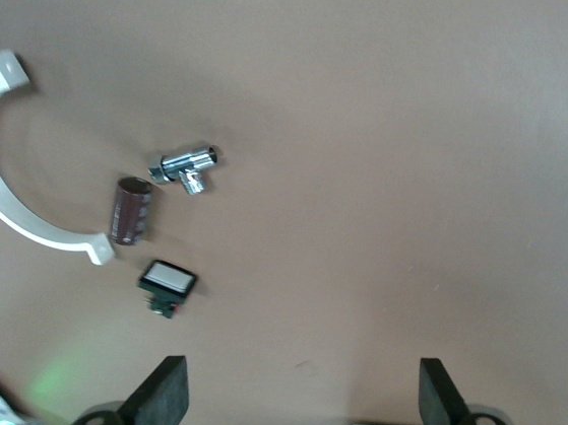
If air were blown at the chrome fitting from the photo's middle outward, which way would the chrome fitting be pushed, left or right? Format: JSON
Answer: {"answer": "left"}
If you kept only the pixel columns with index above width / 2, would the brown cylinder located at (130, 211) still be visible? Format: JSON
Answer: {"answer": "no"}
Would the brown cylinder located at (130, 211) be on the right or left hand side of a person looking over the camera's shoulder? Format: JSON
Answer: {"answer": "left"}
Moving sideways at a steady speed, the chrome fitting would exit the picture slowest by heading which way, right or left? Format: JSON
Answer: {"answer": "right"}
